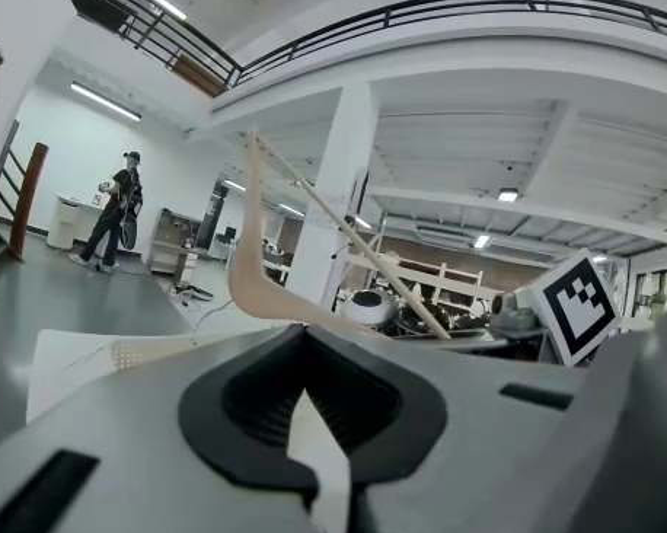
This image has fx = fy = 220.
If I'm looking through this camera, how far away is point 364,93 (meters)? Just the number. 1.23
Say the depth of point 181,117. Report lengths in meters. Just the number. 2.15
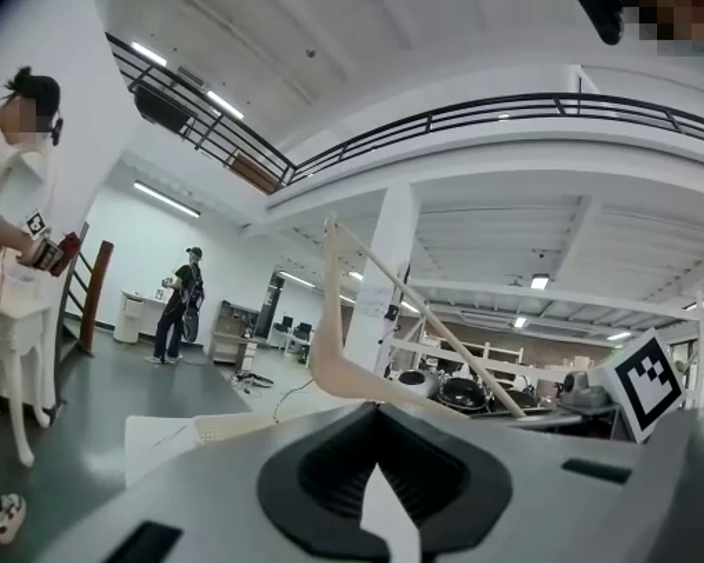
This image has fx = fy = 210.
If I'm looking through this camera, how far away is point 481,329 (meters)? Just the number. 5.07
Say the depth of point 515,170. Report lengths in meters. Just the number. 1.08
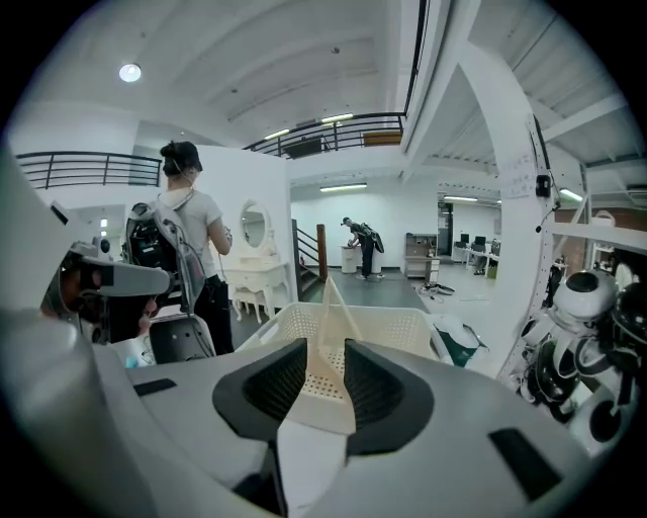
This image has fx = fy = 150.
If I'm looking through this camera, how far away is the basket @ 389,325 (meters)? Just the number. 0.36
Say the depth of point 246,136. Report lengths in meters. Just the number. 5.09
